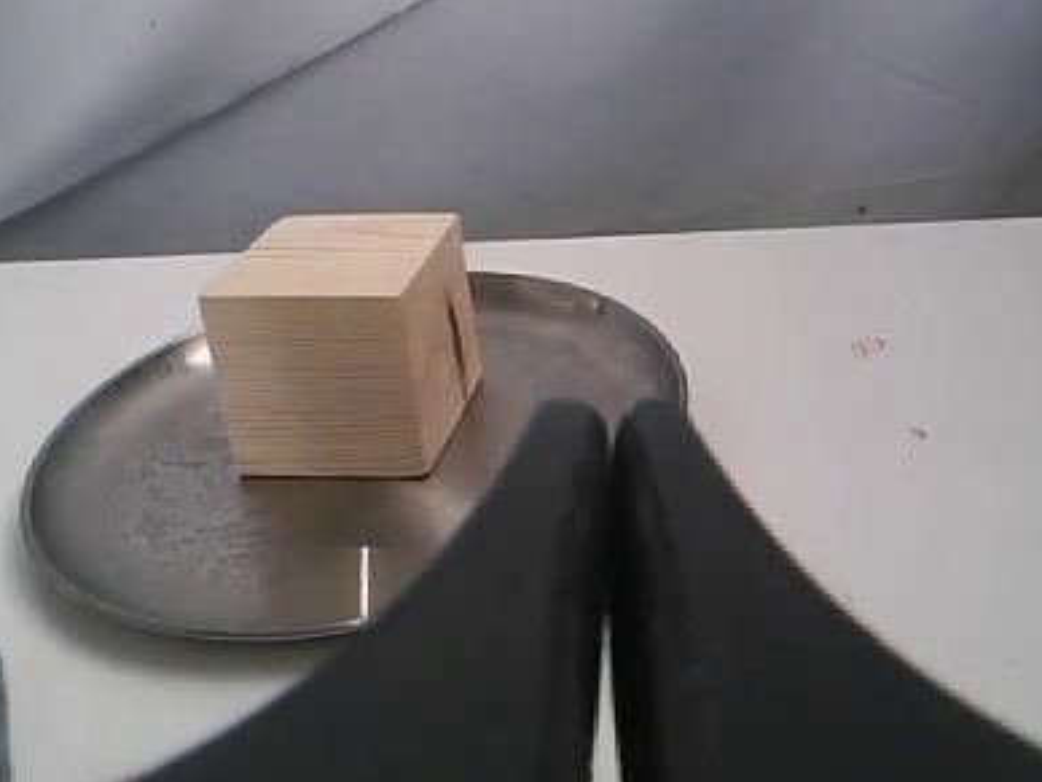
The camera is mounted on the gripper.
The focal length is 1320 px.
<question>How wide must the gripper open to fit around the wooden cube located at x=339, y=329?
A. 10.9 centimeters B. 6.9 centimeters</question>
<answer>A.</answer>
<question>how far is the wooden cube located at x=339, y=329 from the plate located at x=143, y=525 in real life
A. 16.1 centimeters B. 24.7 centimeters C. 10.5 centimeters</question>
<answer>C.</answer>
